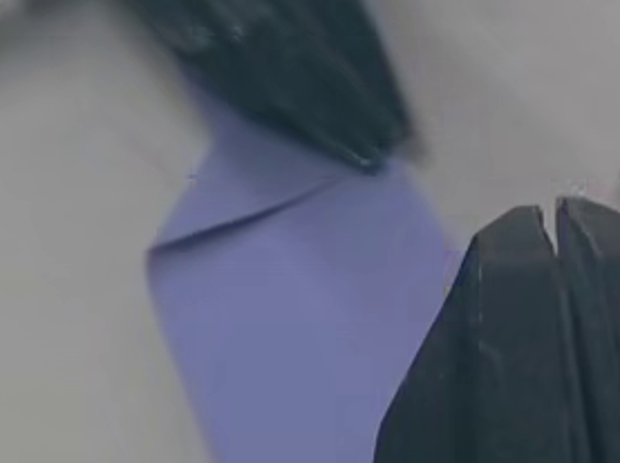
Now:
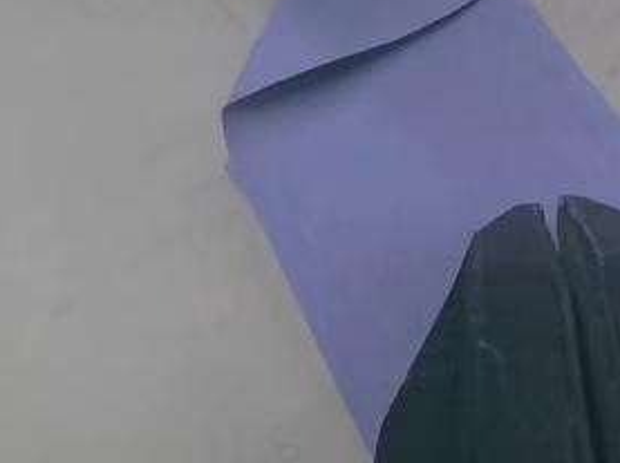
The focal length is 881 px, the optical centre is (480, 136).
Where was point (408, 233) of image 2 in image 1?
[344, 402]
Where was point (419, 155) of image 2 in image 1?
[357, 335]
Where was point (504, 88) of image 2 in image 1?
[429, 279]
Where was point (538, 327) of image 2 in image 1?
on the gripper
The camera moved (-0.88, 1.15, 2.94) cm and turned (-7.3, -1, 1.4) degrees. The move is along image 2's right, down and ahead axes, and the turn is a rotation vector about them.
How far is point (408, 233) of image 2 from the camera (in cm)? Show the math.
In image 1: (344, 402)
Lens distortion: small
With the camera's turn undone = (344, 402) rotated by (7.3, 1, -1.4) degrees = (368, 286)
Disparity in y = 286 - 233 = 53 px
Pixels from centre = 286 - 136 = 150 px
Depth = (focal length × move down - pixels from centre × move ahead) / disparity = (881 × 1.15 - 150 × 2.94) / 53 = (1013.15 - 441) / 53 = 572.15 / 53 = 10.8 cm
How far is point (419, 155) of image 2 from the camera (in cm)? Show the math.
In image 1: (357, 335)
Lens distortion: small
With the camera's turn undone = (357, 335) rotated by (7.3, 1, -1.4) degrees = (378, 222)
Disparity in y = 222 - 155 = 67 px
Pixels from centre = 222 - 136 = 86 px
Depth = (focal length × move down - pixels from centre × move ahead) / disparity = (881 × 1.15 - 86 × 2.94) / 67 = (1013.15 - 252.84) / 67 = 760.31 / 67 = 11.3 cm
